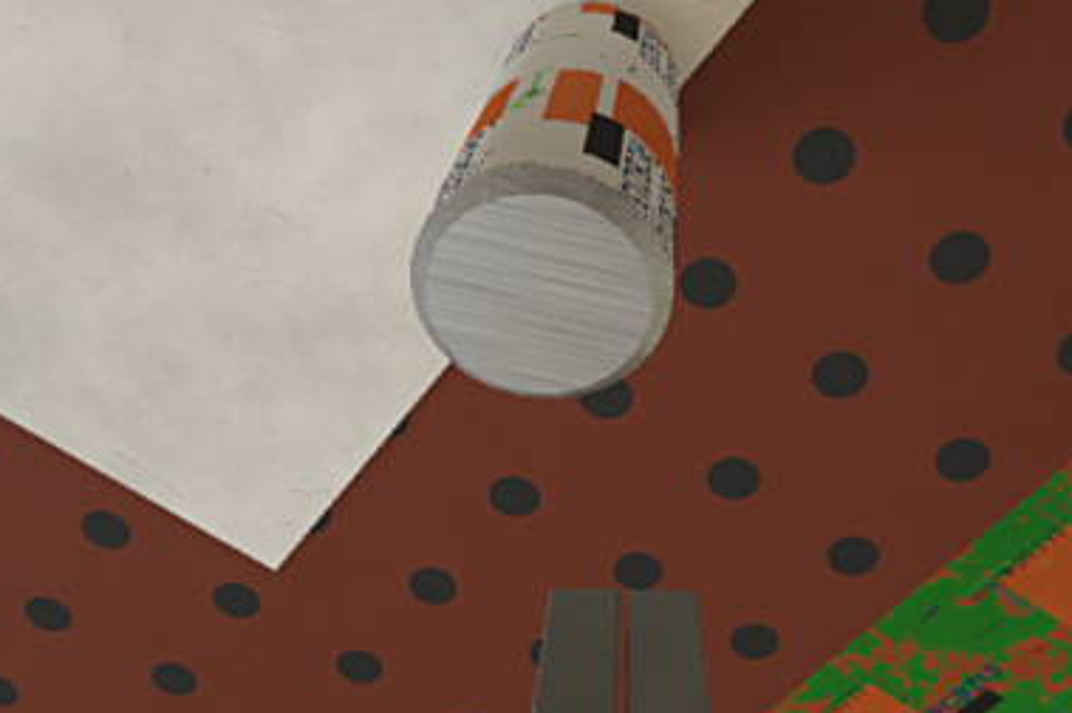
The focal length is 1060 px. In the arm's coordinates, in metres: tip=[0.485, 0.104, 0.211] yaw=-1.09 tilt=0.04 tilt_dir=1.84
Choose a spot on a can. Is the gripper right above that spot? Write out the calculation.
Can: at (558, 210)
Going straight down, the gripper lands at: (666, 6)
Error right in the image ≈ -0.018 m
Error up in the image ≈ -0.005 m
Image right, in the arm's axes = (cos(yaw), sin(yaw)) = (cos(-1.09), sin(-1.09)) = (0.462, -0.887)
Image up, in the arm's axes = (-sin(yaw), cos(yaw)) = (0.887, 0.462)
Move = error right × image right + error up × image up = -0.018 × (0.462, -0.887) + (-0.005) × (0.887, 0.462) = (-0.013, 0.014) m
Target = tip + move = (0.485, 0.104) + (-0.013, 0.014) = (0.472, 0.118) m
Length of the move = √((-0.013)² + 0.014²) = 0.019 m
Lined up (within 0.02 m)? 0.019 < 0.02, so yes
